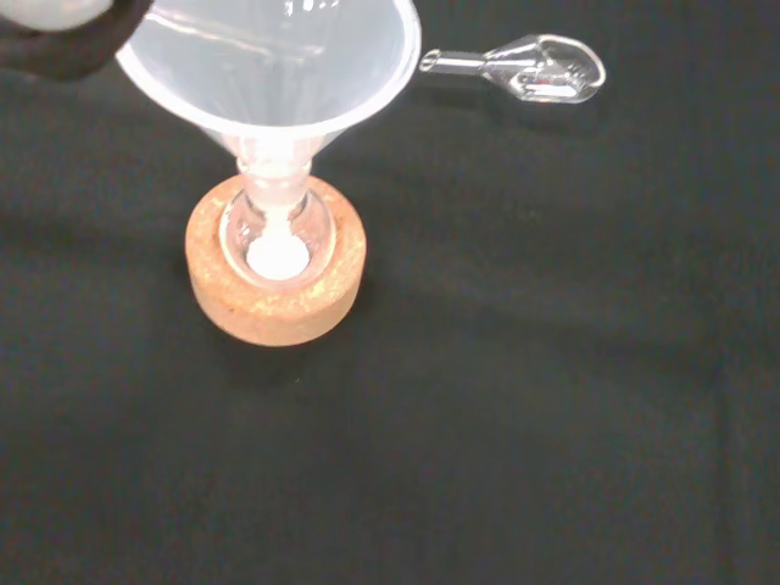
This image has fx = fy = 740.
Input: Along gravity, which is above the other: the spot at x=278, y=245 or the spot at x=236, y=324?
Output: the spot at x=278, y=245
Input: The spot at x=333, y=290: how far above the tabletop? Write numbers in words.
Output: three centimetres
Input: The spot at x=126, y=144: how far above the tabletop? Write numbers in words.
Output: zero centimetres
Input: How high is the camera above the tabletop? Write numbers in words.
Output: thirty-two centimetres
